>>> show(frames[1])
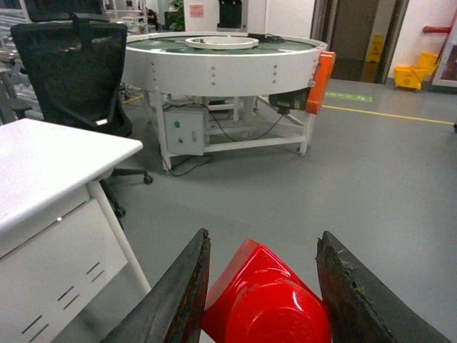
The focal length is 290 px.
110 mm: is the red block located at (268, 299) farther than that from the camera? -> No
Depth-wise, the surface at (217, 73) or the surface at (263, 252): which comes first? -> surface at (263, 252)
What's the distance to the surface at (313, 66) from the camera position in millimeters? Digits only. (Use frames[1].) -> 2006
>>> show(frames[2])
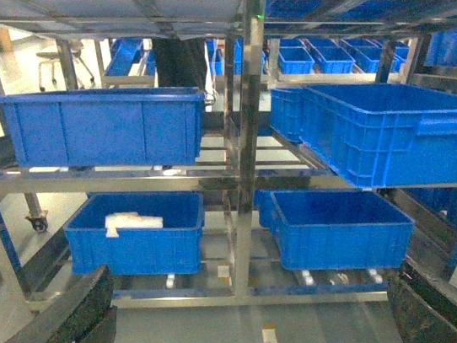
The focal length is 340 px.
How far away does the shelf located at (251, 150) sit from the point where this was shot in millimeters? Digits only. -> 774
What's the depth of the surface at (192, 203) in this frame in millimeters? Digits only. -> 1333
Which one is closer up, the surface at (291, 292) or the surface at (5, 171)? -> surface at (5, 171)
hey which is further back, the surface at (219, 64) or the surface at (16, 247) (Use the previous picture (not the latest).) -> surface at (219, 64)
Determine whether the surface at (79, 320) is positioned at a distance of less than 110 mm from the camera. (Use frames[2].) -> Yes
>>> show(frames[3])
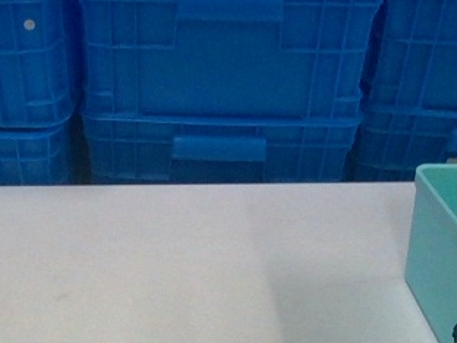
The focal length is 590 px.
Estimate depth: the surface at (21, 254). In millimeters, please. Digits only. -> 510
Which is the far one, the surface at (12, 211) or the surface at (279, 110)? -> surface at (279, 110)
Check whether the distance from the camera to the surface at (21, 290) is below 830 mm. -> Yes
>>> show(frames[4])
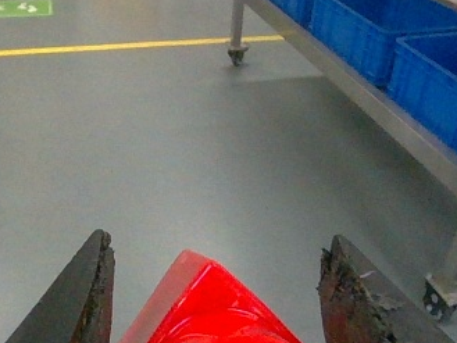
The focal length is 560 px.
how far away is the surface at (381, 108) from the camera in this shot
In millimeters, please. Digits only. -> 1541
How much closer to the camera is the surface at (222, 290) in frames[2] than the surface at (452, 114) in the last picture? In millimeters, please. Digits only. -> 321
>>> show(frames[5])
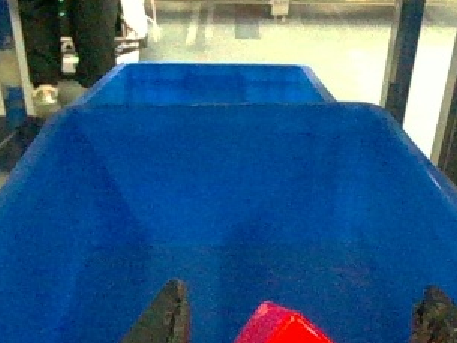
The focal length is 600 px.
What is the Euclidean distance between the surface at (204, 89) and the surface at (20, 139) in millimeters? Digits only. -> 329
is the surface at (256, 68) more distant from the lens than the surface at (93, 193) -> Yes
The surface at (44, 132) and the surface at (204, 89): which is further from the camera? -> surface at (204, 89)
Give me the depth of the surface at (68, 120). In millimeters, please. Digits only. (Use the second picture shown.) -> 806
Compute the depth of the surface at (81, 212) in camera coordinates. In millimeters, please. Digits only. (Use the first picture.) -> 802
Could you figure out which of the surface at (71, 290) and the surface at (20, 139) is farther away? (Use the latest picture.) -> surface at (20, 139)
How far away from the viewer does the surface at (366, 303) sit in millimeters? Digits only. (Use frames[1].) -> 65
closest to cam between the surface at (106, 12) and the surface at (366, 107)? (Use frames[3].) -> surface at (106, 12)
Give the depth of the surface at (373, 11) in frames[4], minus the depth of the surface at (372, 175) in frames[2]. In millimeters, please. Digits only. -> 1315
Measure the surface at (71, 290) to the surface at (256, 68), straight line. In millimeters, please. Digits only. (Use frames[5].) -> 604
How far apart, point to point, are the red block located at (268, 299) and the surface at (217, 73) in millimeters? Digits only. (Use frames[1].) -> 1766
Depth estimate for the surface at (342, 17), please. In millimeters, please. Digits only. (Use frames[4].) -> 1719
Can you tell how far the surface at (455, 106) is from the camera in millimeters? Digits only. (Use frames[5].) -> 982
